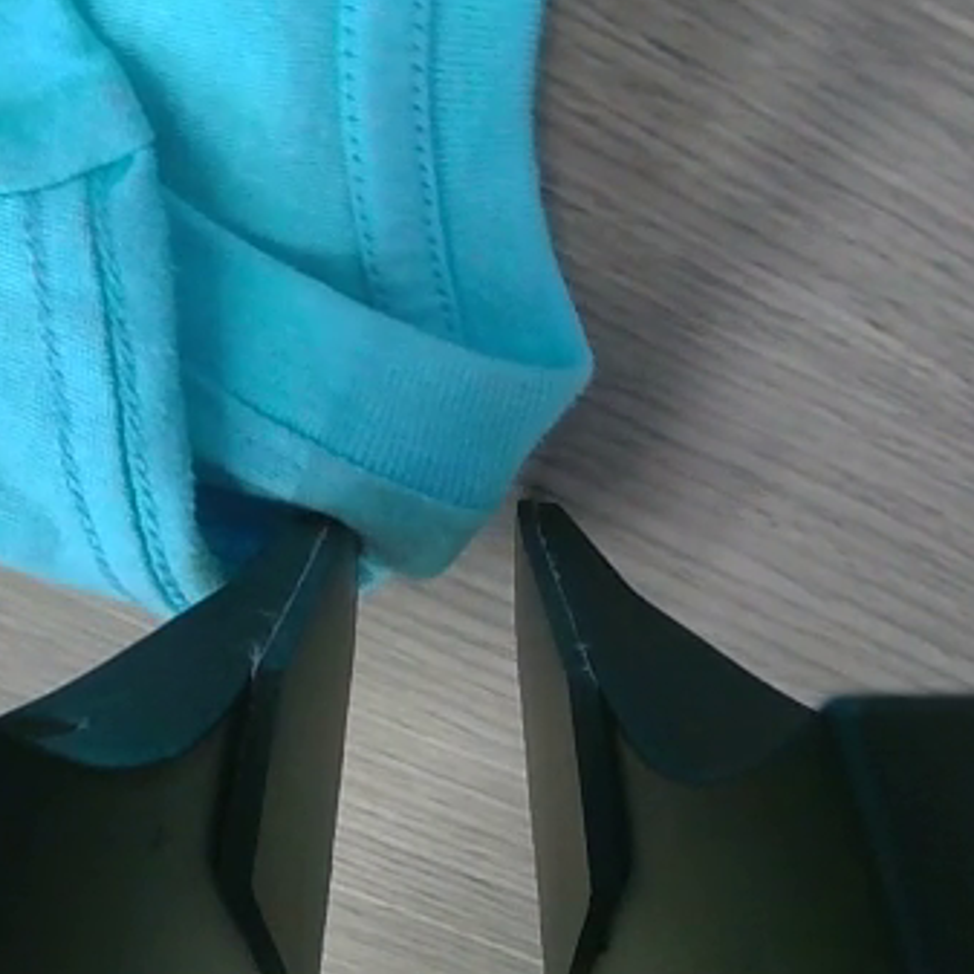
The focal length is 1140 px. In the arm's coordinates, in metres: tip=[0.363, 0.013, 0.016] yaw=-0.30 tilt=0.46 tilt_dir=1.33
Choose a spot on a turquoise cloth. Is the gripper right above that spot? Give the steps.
Turquoise cloth: pixel (33, 177)
Going straight down, the gripper lands at: (431, 528)
Gap right in the picture ≈ -0.041 m
Gap up in the picture ≈ 0.049 m
Picture right, in the arm's axes = (cos(yaw), sin(yaw)) = (cos(-0.30), sin(-0.30)) = (0.955, -0.296)
Picture up, in the arm's axes = (-sin(yaw), cos(yaw)) = (0.296, 0.955)
Move = gap right × picture right + gap up × picture up = -0.041 × (0.955, -0.296) + 0.049 × (0.296, 0.955) = (-0.025, 0.059) m
Goal = tip + move = (0.363, 0.013) + (-0.025, 0.059) = (0.338, 0.072) m
Length of the move = √((-0.025)² + 0.059²) = 0.064 m
Lined up (within 0.02 m)? 0.064 ≥ 0.02, so no
